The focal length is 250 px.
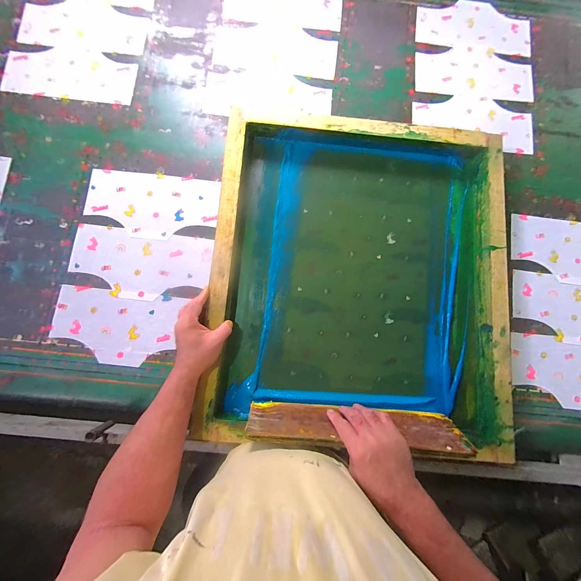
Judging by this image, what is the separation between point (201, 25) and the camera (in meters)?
0.66

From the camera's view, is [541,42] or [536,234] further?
[541,42]

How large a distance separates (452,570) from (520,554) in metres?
1.83

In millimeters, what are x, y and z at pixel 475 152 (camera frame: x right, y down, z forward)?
(438, -327, 584)

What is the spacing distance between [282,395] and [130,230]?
19.94 inches

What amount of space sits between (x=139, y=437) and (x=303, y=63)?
89.8 cm

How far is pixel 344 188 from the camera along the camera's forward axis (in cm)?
59.8

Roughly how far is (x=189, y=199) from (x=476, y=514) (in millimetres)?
2283

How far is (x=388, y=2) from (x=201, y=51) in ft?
1.75

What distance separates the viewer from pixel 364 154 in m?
0.60

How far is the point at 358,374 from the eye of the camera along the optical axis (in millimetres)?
535

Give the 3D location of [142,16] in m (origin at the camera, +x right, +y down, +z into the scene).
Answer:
(-0.395, -0.731, 0.660)

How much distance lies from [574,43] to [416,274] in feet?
2.72

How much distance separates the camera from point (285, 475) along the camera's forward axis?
0.35 m

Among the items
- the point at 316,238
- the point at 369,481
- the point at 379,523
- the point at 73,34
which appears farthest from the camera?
the point at 73,34

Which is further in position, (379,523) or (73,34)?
(73,34)

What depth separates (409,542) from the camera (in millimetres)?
321

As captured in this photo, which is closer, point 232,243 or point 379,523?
point 379,523

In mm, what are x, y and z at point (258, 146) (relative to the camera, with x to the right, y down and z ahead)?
(-76, -342, 587)

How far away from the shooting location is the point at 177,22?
0.66 metres

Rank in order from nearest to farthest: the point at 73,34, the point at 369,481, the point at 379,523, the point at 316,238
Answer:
the point at 379,523, the point at 369,481, the point at 316,238, the point at 73,34

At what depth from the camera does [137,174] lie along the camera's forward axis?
59.0 centimetres

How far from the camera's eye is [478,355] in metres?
0.54
